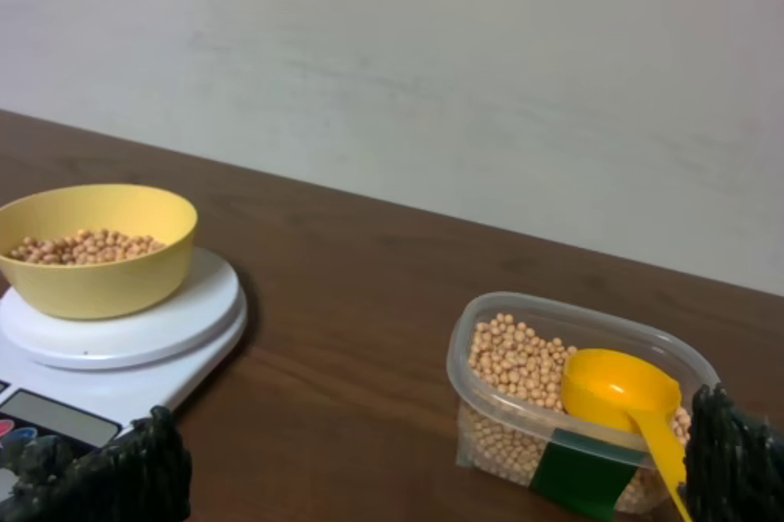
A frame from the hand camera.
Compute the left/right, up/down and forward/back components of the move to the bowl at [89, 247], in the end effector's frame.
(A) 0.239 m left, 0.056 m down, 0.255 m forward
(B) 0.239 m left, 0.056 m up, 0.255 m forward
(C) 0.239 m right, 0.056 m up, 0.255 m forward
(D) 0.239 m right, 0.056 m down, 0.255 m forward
(A) 0.239 m left, 0.056 m down, 0.255 m forward
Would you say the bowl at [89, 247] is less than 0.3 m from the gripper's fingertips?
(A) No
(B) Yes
(A) No
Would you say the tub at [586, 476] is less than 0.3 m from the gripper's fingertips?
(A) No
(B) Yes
(B) Yes
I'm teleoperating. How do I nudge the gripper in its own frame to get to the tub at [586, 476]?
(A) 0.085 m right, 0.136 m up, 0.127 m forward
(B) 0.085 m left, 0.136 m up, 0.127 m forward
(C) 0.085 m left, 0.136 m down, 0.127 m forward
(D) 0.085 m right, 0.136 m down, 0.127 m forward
(D) 0.085 m right, 0.136 m down, 0.127 m forward
